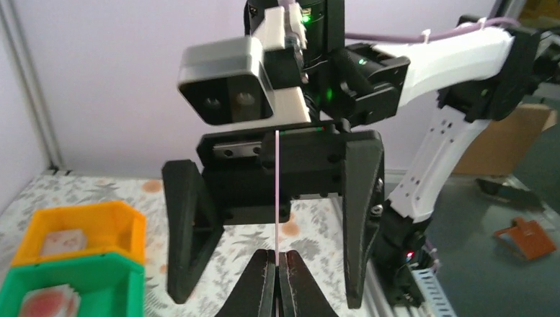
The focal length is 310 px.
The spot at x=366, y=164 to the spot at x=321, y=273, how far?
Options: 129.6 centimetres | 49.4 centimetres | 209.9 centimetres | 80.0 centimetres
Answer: 49.4 centimetres
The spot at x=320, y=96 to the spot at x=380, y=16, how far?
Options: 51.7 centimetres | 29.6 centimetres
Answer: 51.7 centimetres
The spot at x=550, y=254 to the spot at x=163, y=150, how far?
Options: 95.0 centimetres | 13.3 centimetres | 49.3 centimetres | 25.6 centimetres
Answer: 95.0 centimetres
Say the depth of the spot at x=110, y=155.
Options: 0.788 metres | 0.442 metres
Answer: 0.788 metres
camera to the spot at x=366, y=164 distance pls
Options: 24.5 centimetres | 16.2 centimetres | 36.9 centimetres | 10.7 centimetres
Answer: 16.2 centimetres
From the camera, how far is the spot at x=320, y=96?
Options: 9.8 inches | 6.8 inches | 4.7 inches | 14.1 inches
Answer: 9.8 inches
